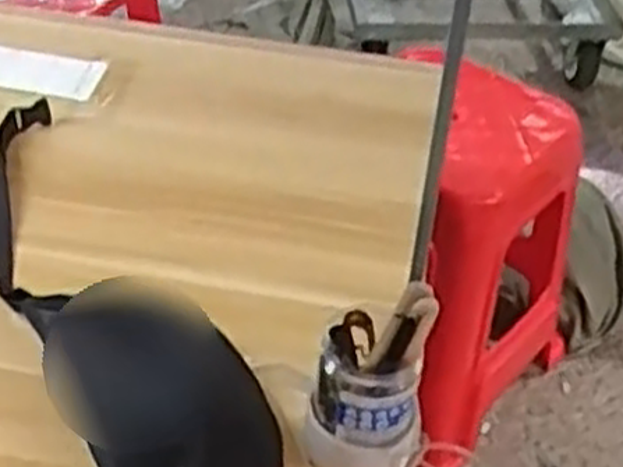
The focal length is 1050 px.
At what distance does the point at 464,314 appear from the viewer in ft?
4.736

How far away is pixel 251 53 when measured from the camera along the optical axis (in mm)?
1193

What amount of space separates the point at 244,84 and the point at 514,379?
83.2 cm

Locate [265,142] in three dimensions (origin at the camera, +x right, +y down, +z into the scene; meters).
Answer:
(-0.047, -0.092, 1.071)

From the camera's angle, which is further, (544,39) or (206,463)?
(544,39)

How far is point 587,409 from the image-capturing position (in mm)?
1753

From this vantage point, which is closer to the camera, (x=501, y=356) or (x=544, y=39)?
(x=501, y=356)

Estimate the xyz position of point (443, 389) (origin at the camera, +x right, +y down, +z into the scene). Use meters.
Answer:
(0.187, 0.222, 1.516)

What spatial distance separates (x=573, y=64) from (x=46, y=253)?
1.733 meters

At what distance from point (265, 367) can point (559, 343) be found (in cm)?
108.9

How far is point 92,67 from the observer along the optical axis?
1160mm

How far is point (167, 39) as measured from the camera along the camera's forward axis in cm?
116.9

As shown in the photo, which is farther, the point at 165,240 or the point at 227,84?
the point at 227,84

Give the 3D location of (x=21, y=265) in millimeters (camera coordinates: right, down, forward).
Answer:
(-266, 29, 950)

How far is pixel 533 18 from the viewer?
8.118ft

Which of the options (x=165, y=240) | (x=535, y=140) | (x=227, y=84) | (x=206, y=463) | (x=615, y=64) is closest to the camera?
(x=206, y=463)

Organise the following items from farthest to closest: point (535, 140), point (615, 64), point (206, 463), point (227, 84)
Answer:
1. point (615, 64)
2. point (535, 140)
3. point (227, 84)
4. point (206, 463)

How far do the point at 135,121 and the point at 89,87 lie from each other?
0.137 m

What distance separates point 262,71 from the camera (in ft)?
3.775

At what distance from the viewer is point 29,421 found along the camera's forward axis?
0.816 m

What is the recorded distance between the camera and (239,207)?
1.021 m

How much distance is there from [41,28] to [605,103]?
147.2cm

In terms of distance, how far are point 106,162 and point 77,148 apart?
0.049m
